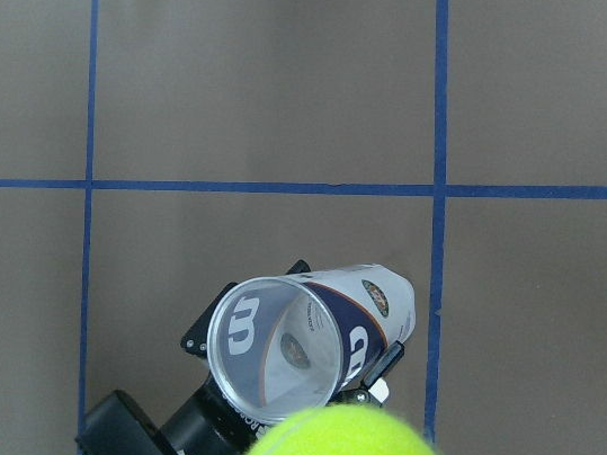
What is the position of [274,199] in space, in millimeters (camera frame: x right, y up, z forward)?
(-29, 27, 506)

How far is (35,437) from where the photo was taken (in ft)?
2.121

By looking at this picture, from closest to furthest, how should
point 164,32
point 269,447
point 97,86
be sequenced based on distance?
point 269,447 → point 164,32 → point 97,86

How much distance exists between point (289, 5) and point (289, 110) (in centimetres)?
10.2

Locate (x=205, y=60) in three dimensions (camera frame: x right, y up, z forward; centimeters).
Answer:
(-10.2, 17.4, 53.7)

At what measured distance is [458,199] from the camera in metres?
0.436

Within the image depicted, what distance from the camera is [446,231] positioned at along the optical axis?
440 millimetres

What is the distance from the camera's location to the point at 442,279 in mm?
443

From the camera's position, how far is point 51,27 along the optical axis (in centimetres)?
62.7

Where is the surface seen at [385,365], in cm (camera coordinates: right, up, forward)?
(5.4, -9.1, 34.7)

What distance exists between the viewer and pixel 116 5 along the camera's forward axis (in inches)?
23.01

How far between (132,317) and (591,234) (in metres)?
0.459

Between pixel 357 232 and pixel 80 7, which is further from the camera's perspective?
pixel 80 7

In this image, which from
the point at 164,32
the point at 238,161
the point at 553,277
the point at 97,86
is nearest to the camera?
the point at 553,277

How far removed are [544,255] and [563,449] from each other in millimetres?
152

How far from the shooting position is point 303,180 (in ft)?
1.619

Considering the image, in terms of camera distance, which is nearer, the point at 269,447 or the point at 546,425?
the point at 269,447

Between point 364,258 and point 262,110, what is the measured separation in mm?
176

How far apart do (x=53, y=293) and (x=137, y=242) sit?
0.147 metres

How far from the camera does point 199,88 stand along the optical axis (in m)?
0.540

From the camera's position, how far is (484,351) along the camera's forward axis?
43.0 cm

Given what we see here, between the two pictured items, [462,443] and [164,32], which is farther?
[164,32]

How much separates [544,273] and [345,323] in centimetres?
21.4
